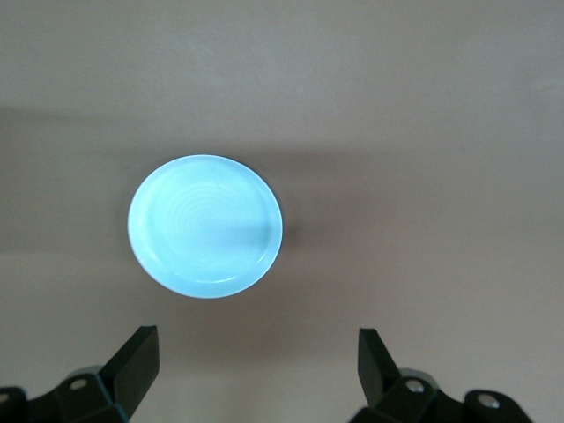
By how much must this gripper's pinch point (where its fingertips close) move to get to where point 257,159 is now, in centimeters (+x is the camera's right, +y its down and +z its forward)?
(-2.1, -12.5, 25.1)

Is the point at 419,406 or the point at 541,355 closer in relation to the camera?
the point at 419,406

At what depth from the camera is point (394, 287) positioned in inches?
18.88

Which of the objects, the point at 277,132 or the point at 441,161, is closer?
the point at 277,132

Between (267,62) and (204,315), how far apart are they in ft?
1.100

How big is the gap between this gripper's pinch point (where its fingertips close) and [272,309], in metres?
0.318

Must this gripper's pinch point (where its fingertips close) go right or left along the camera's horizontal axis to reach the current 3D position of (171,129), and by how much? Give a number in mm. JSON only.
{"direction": "left", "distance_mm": 121}

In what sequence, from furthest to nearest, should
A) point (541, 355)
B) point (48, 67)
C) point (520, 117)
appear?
point (541, 355)
point (520, 117)
point (48, 67)

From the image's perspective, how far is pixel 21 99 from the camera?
0.374 metres

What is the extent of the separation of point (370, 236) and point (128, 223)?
0.311 m

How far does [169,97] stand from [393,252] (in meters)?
0.344

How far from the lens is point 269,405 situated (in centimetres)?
51.8

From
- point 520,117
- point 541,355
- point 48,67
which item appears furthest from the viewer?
point 541,355

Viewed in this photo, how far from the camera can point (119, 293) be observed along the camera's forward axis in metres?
0.447

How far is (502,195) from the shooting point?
1.492ft

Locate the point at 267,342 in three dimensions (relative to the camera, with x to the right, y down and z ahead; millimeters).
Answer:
(-24, 185, 487)

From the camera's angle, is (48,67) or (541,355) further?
(541,355)

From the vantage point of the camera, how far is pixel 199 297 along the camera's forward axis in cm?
44.7

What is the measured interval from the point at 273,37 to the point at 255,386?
1.553 feet

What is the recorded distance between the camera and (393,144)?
423mm

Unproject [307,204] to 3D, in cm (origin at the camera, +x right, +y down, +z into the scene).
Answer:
(3.0, -1.1, 43.6)

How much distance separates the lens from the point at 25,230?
0.414 meters

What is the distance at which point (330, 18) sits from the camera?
0.378 m

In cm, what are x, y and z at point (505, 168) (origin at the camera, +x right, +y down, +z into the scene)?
(29.1, -5.8, 44.5)

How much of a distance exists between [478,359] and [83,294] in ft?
1.926

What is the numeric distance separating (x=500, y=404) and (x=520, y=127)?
0.446m

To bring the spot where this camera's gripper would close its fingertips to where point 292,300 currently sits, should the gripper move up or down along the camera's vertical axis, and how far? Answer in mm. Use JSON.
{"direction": "down", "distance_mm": 62}
